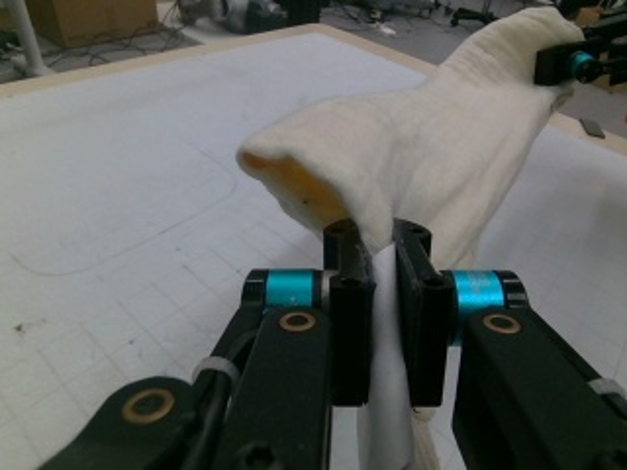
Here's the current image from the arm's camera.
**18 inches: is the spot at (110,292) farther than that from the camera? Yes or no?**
no

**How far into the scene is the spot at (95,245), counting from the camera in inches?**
9.9

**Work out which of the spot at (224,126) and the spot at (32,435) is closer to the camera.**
spot at (32,435)

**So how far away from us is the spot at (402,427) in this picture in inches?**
3.1

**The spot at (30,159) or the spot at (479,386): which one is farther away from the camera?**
spot at (30,159)

